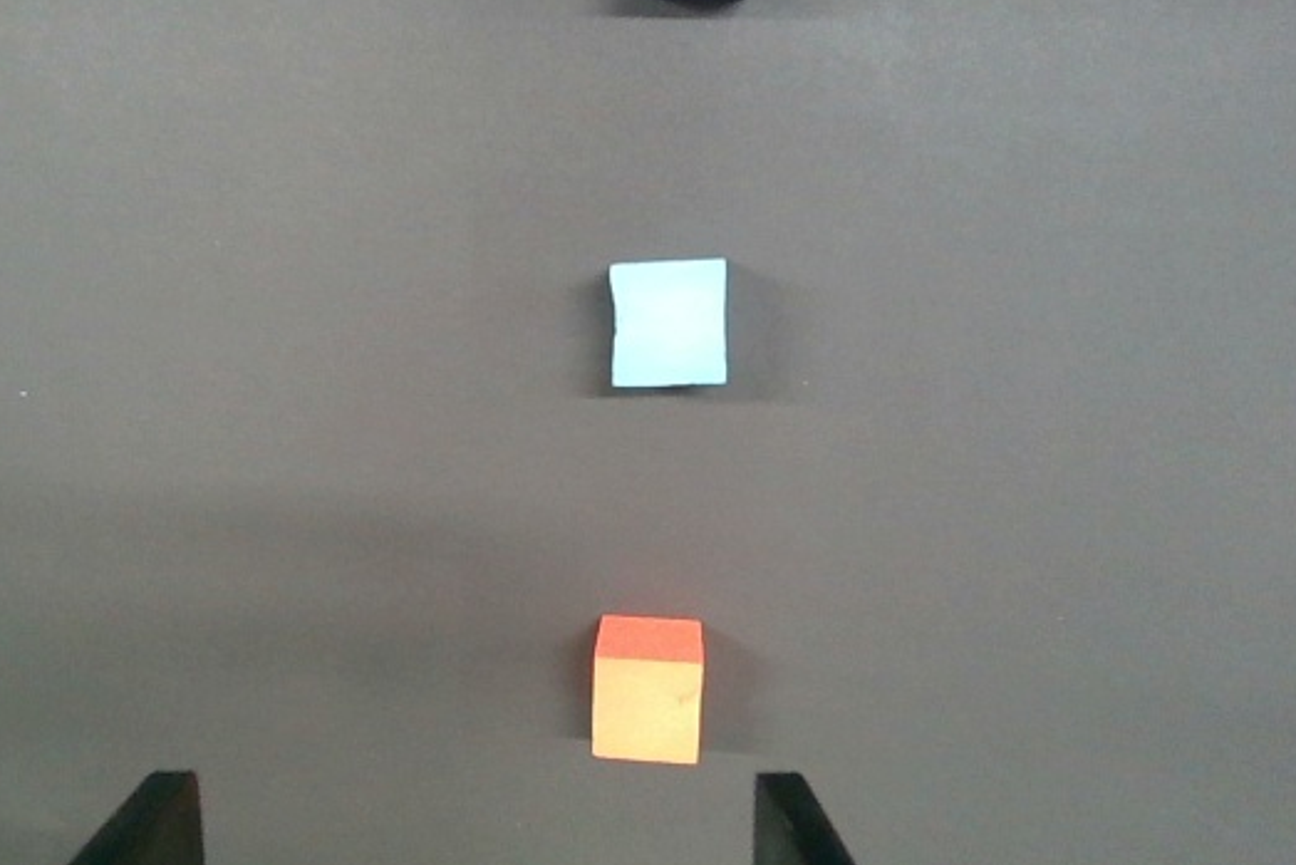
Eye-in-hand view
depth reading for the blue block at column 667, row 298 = 49.4 centimeters
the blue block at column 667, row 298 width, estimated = 5.5 centimeters
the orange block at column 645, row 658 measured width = 5.8 centimeters
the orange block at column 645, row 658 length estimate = 8.3 centimeters
